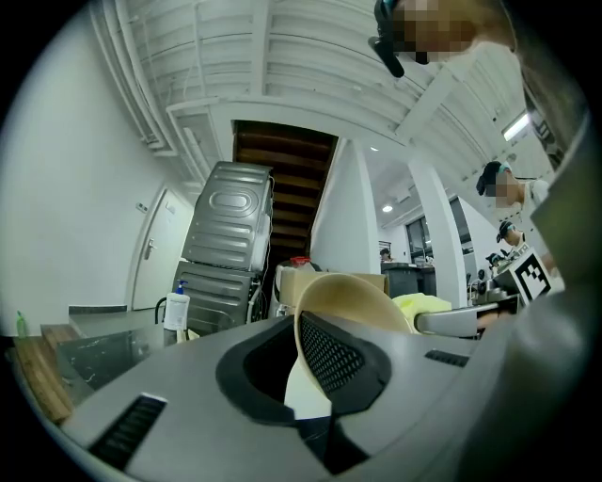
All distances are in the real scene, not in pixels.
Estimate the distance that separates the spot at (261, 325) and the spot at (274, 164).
1.874m.

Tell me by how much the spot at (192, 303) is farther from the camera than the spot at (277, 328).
0.607m.

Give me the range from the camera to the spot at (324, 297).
0.132m.

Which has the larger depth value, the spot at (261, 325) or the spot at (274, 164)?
The spot at (274, 164).

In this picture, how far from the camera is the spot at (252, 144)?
1.480m.

